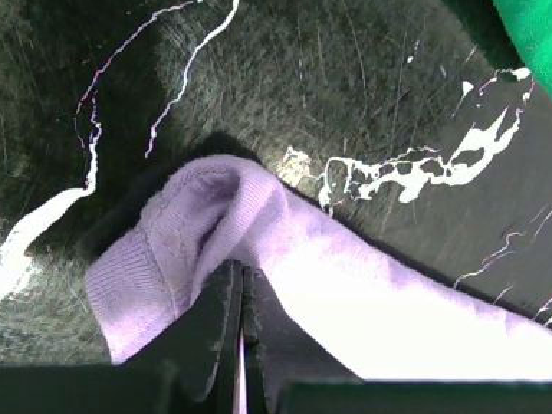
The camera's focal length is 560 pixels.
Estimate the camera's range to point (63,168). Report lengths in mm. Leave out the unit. 121
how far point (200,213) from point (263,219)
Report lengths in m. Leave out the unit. 0.016
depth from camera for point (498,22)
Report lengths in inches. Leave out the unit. 5.8
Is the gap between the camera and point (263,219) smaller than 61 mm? no
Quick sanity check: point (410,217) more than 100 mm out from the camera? yes
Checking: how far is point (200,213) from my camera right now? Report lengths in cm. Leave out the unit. 13.7
